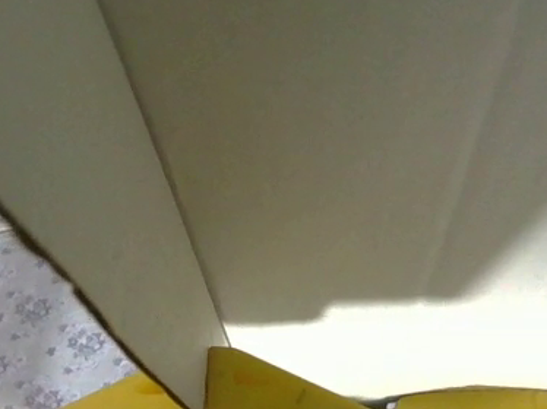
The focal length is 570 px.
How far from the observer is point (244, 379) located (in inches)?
3.27

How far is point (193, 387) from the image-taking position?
81 millimetres

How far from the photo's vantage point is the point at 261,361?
0.288ft

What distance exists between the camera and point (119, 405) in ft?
0.241

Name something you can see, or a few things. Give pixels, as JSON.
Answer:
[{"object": "box", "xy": [313, 34]}]

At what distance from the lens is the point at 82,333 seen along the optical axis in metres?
0.715

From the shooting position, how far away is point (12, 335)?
2.339 ft

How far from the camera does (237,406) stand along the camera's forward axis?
2.93 inches
